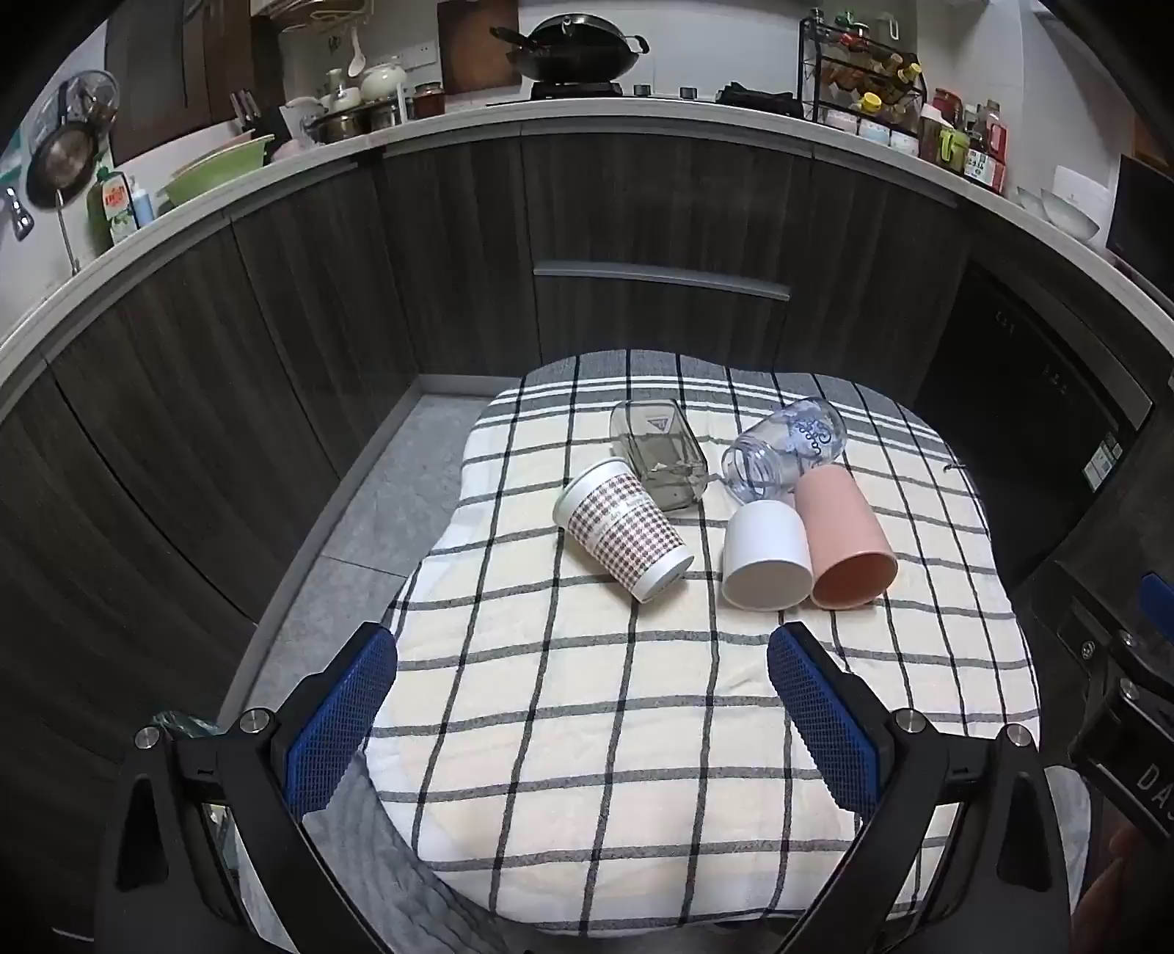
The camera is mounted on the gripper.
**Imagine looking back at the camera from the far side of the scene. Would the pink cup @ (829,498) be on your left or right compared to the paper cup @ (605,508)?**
left

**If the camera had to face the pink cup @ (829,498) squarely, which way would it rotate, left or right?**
right

